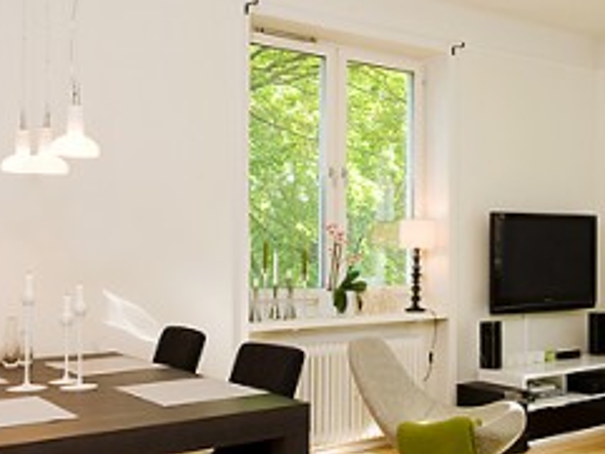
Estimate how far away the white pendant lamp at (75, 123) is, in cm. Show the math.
Endpoints: (72, 85), (96, 158)
Actual span ≈ 26.3 cm
Span in the image = sqrt((96 - 72)^2 + (158 - 85)^2) = 77 px
Focal length ≈ 830 px
Depth = focal length * actual span / span in the image = 830 * 26.3 / 77 = 283.5 cm
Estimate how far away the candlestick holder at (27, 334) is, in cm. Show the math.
Endpoints: (33, 276), (18, 392)
Actual span ≈ 41.8 cm
Span in the image = sqrt((33 - 18)^2 + (392 - 276)^2) = 117 px
Depth = focal length * actual span / span in the image = 830 * 41.8 / 117 = 296.5 cm
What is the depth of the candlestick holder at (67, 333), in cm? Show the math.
Endpoints: (71, 295), (57, 386)
Actual span ≈ 34.5 cm
Span in the image = sqrt((71 - 57)^2 + (386 - 295)^2) = 92 px
Depth = focal length * actual span / span in the image = 830 * 34.5 / 92 = 311.2 cm
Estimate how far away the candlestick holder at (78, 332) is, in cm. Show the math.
Endpoints: (75, 287), (86, 391)
Actual span ≈ 37.7 cm
Span in the image = sqrt((86 - 75)^2 + (391 - 287)^2) = 105 px
Depth = focal length * actual span / span in the image = 830 * 37.7 / 105 = 298.0 cm
